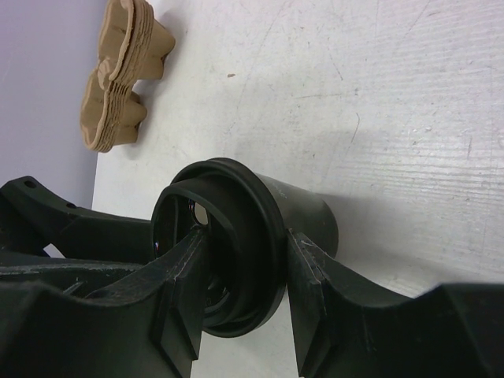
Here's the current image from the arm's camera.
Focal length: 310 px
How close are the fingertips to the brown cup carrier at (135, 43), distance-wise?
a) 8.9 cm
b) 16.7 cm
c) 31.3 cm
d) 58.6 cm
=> c
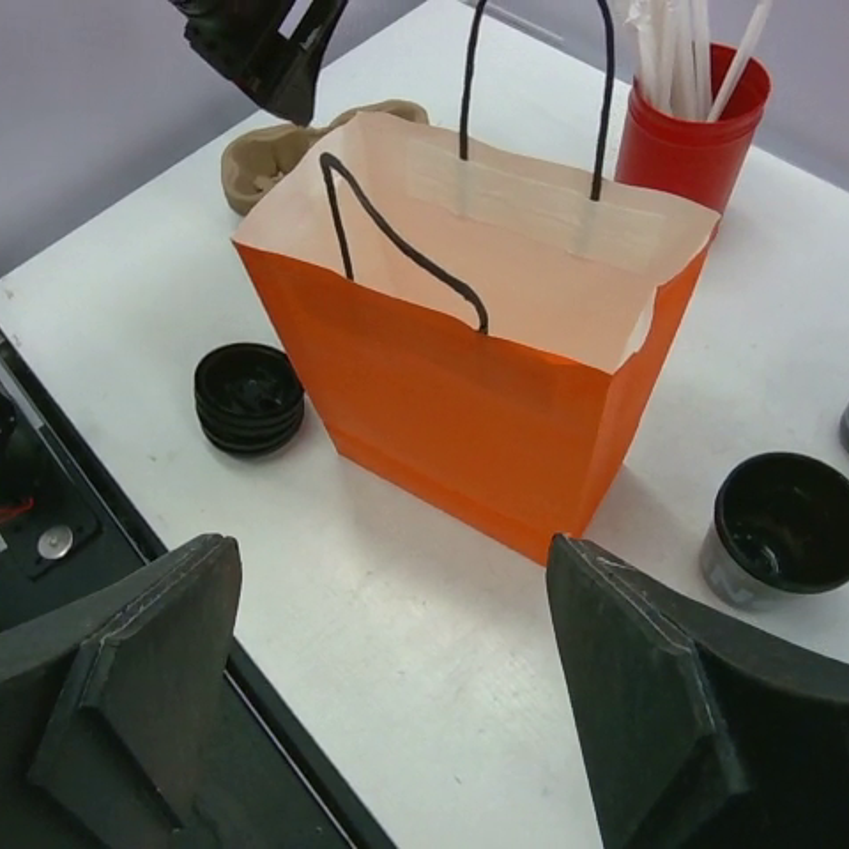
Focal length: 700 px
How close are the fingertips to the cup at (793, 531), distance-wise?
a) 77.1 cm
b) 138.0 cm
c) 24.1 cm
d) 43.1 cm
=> d
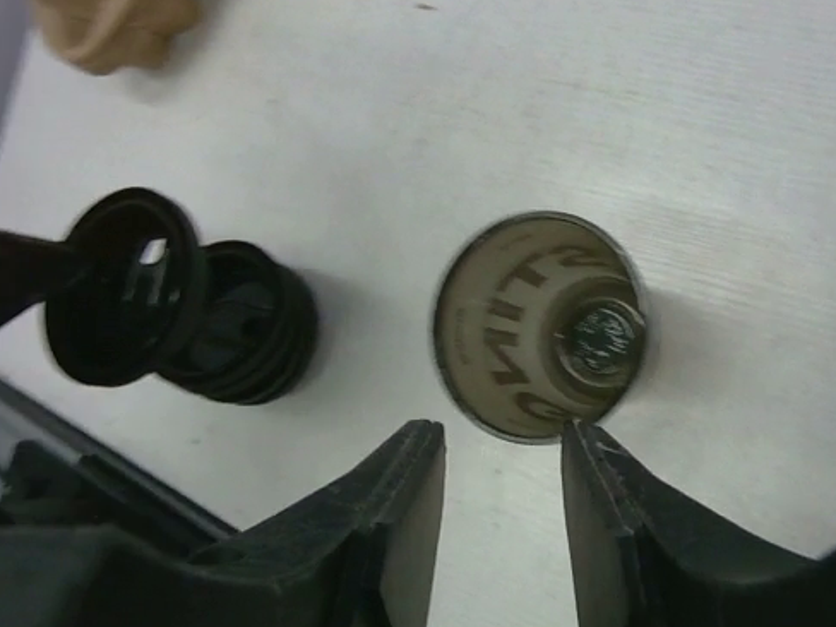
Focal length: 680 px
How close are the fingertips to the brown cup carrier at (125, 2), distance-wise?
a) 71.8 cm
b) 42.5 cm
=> b
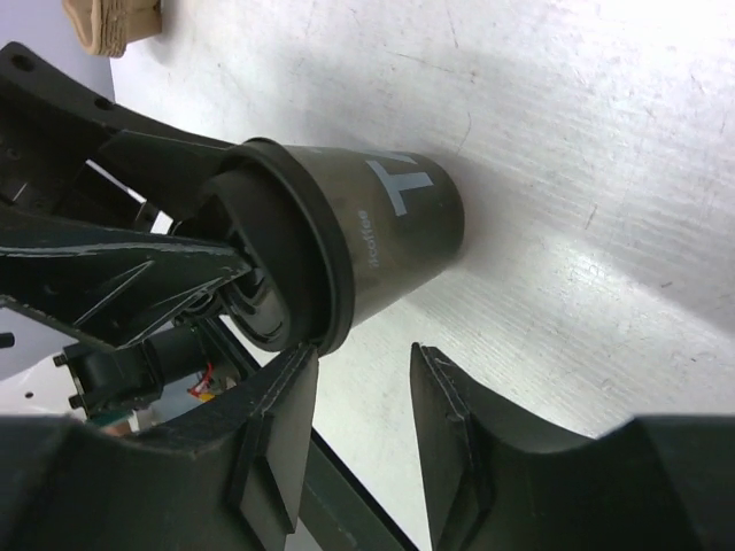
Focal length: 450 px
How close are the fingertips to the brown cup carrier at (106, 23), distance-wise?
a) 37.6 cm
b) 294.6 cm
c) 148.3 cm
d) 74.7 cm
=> a
